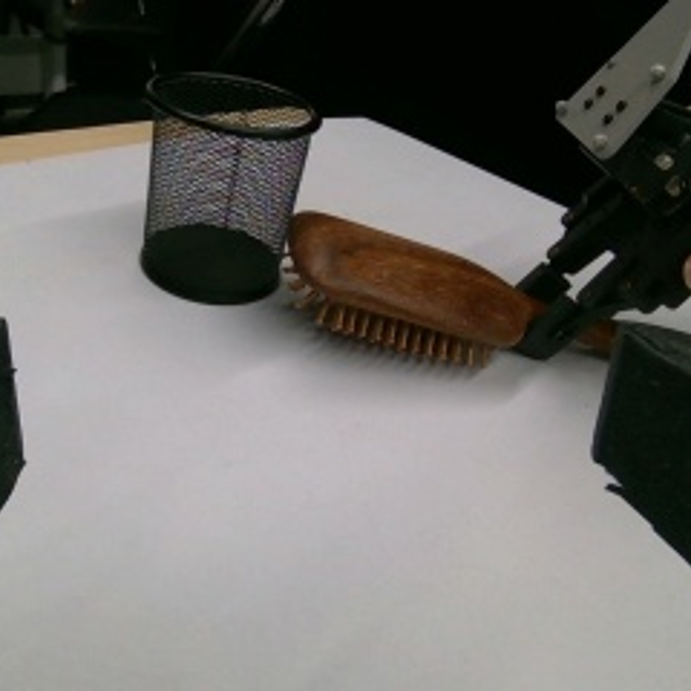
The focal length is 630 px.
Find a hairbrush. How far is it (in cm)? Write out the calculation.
Pixel: (407, 280)
Edge pixels: (286, 258), (522, 332)
Apparent span = √((522 − 286)² + (332 − 258)²) = 247 px
Real span ≈ 13.0 cm
Distance from the camera = focal length × real span / apparent span = 630 × 13.0 / 247 = 33.2 cm
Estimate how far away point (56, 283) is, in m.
0.334
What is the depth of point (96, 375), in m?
0.283
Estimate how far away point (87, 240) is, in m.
0.377
